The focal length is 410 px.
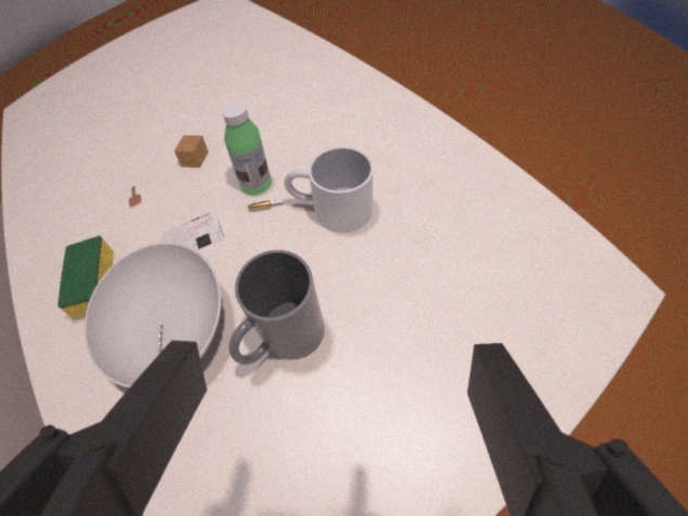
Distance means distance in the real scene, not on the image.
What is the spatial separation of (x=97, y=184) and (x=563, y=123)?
85.78 inches

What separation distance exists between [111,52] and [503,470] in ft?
3.97

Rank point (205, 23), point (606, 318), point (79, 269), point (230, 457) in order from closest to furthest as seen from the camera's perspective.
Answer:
point (230, 457) → point (606, 318) → point (79, 269) → point (205, 23)

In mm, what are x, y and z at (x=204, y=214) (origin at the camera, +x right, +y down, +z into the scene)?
(-196, -61, 546)

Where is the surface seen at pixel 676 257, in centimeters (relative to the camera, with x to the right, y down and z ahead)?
(153.4, -0.3, 142.9)

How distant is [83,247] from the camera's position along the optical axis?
1.573 feet

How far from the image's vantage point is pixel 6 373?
61.6cm

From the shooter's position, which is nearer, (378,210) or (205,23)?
(378,210)

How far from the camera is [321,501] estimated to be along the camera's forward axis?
35.0 centimetres

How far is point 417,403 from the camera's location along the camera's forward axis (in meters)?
0.40

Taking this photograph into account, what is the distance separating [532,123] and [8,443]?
93.56 inches

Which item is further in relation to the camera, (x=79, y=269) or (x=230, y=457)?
(x=79, y=269)

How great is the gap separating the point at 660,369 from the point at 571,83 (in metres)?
1.84

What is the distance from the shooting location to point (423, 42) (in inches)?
93.48

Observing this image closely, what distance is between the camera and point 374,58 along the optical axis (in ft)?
7.44

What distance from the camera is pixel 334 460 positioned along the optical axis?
37.2cm

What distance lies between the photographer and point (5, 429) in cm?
50.8
